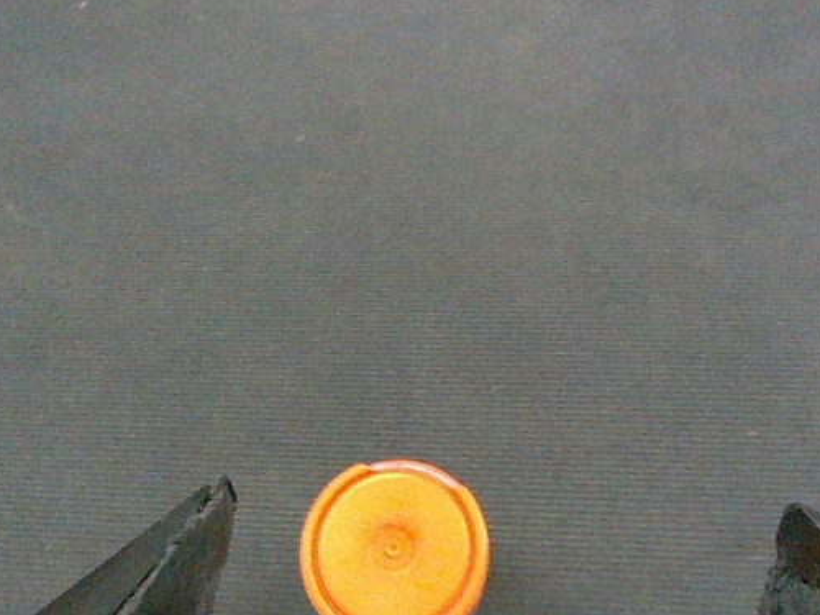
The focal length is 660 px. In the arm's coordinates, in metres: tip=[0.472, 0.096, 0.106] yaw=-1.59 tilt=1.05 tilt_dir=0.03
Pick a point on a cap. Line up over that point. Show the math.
Cap: pixel (396, 556)
Spot straight below the gripper: (483, 592)
Offset right in the image ≈ -0.021 m
Offset up in the image ≈ 0.008 m
Image right, in the arm's axes = (cos(yaw), sin(yaw)) = (cos(-1.59), sin(-1.59)) = (-0.019, -1.000)
Image up, in the arm's axes = (-sin(yaw), cos(yaw)) = (1.000, -0.019)
Move = offset right × image right + offset up × image up = -0.021 × (-0.019, -1.000) + 0.008 × (1.000, -0.019) = (0.008, 0.021) m
Goal = tip + move = (0.472, 0.096) + (0.008, 0.021) = (0.480, 0.117) m
Length of the move = √(0.008² + 0.021²) = 0.022 m
Lined up to begin with (within 0.02 m)? 0.022 ≥ 0.02, so no
